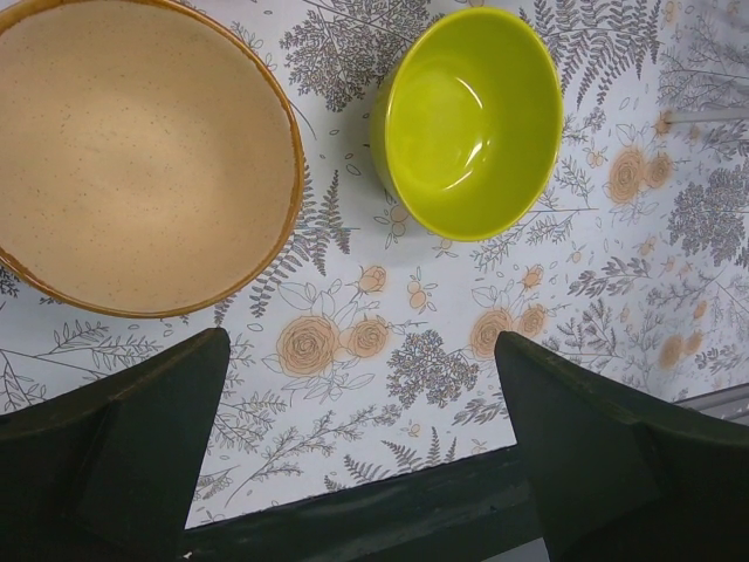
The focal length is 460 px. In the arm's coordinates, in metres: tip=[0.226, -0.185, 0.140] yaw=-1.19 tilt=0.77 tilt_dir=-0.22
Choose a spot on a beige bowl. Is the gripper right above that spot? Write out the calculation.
Beige bowl: at (152, 160)
Spot straight below the gripper: (256, 266)
Offset right in the image: about -0.047 m
Offset up in the image: about 0.057 m
Image right, in the arm's axes = (cos(yaw), sin(yaw)) = (cos(-1.19), sin(-1.19)) = (0.372, -0.928)
Image up, in the arm's axes = (-sin(yaw), cos(yaw)) = (0.928, 0.372)
Move = offset right * image right + offset up * image up = -0.047 * (0.372, -0.928) + 0.057 * (0.928, 0.372) = (0.035, 0.065) m
Goal = tip + move = (0.226, -0.185) + (0.035, 0.065) = (0.261, -0.120) m
Length of the move = sqrt(0.035^2 + 0.065^2) = 0.074 m
Lined up (within 0.02 m)? 0.074 >= 0.02, so no
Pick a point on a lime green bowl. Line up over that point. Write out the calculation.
Lime green bowl: at (466, 117)
Spot straight below the gripper: (256, 266)
Offset right in the image: about 0.128 m
Offset up in the image: about 0.082 m
Image right, in the arm's axes = (cos(yaw), sin(yaw)) = (cos(-1.19), sin(-1.19)) = (0.372, -0.928)
Image up, in the arm's axes = (-sin(yaw), cos(yaw)) = (0.928, 0.372)
Move = offset right * image right + offset up * image up = 0.128 * (0.372, -0.928) + 0.082 * (0.928, 0.372) = (0.124, -0.088) m
Goal = tip + move = (0.226, -0.185) + (0.124, -0.088) = (0.350, -0.273) m
Length of the move = sqrt(0.124^2 + (-0.088)^2) = 0.152 m
Already lined up (within 0.02 m)? 0.152 >= 0.02, so no
